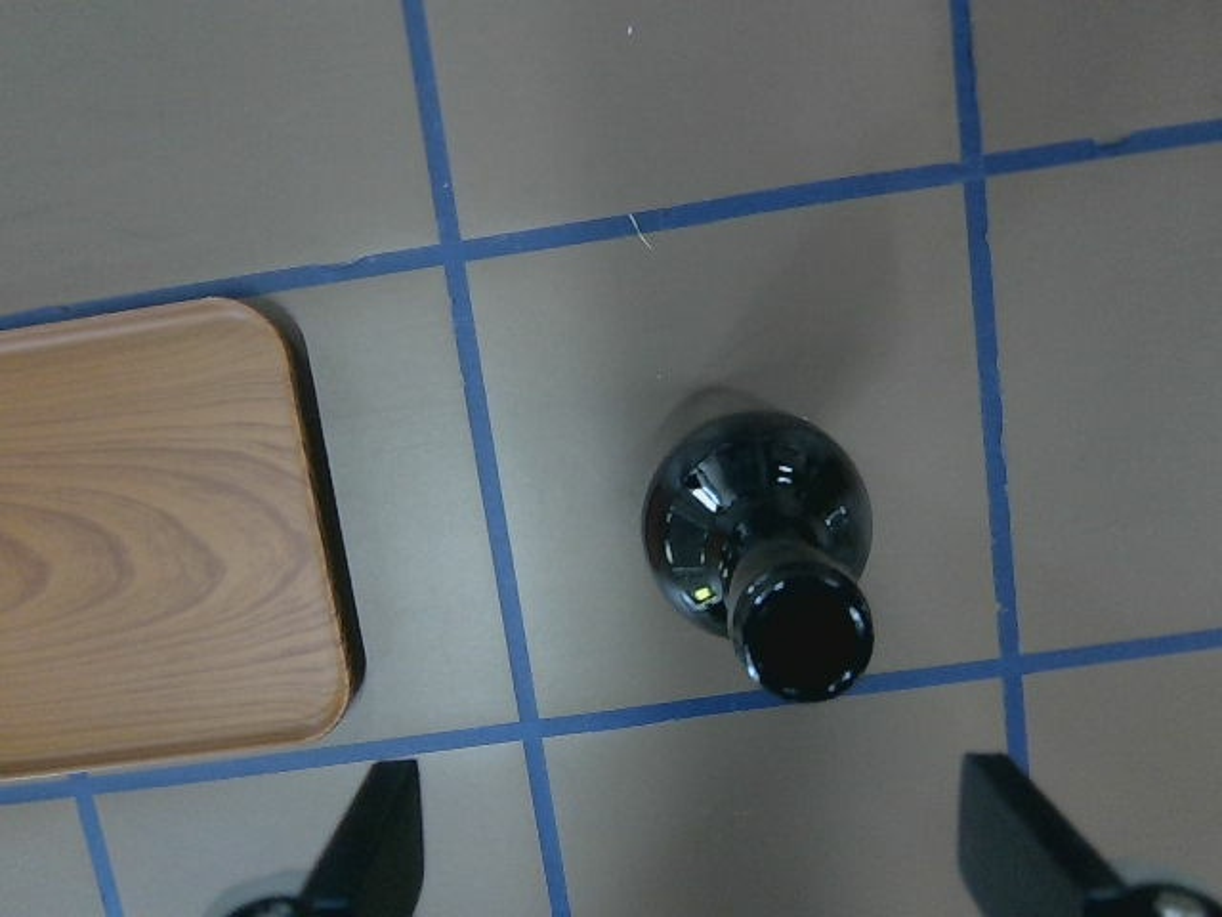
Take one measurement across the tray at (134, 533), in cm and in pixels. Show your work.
True span ≈ 22.1 cm
Opposite edges: (133, 312), (187, 758)
Span in the image = sqrt((187 - 133)^2 + (758 - 312)^2) = 449 px
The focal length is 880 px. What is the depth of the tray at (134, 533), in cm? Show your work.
Distance from the camera = focal length * true span / span in the image = 880 * 22.1 / 449 = 43.3 cm
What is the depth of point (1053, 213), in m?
0.395
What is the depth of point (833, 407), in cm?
41.1
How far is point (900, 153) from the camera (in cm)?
39.2
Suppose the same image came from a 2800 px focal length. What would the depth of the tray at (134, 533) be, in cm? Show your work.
Distance from the camera = focal length * true span / span in the image = 2800 * 22.1 / 449 = 137.8 cm
